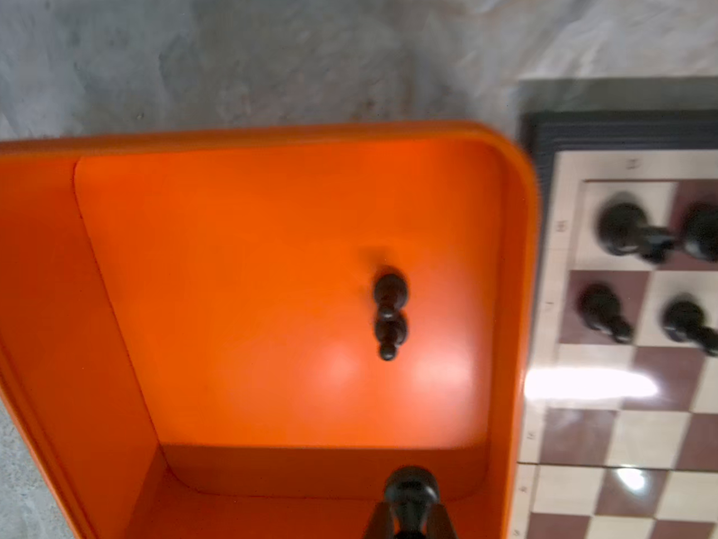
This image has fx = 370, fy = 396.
Locate a held black pawn and estimate the distance from the camera (cm).
[409, 530], 8.8 cm

Depth of the loose black pawn located at [390, 312] from the viewer?
about 14.9 cm

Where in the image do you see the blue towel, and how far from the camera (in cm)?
blue towel not visible

